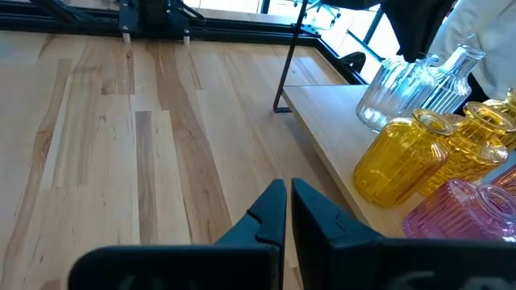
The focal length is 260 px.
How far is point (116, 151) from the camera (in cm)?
30.4
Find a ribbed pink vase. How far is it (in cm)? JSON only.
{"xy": [466, 212], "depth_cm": 20.1}
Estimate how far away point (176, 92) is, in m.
0.406
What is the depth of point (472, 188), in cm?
21.1
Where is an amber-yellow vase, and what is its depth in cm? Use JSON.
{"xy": [405, 156], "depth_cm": 23.1}
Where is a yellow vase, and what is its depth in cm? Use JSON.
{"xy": [479, 153], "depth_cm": 24.9}
